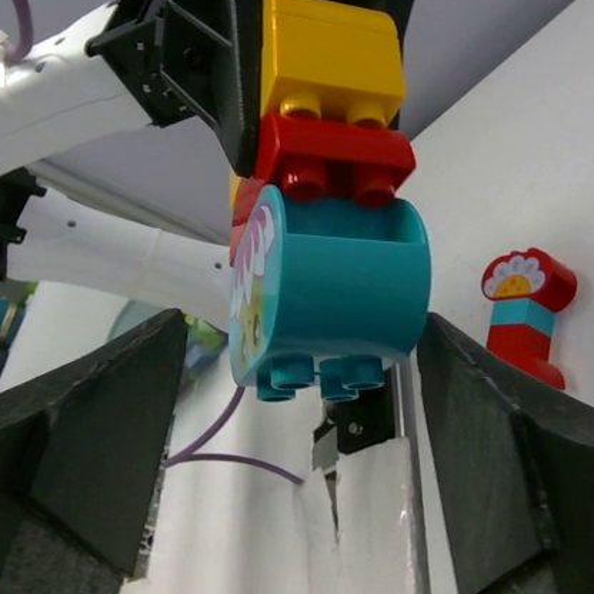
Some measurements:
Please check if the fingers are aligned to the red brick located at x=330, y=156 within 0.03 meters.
no
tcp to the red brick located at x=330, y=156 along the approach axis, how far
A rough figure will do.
1 centimeter
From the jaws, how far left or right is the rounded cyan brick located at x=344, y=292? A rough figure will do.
1 centimeter right
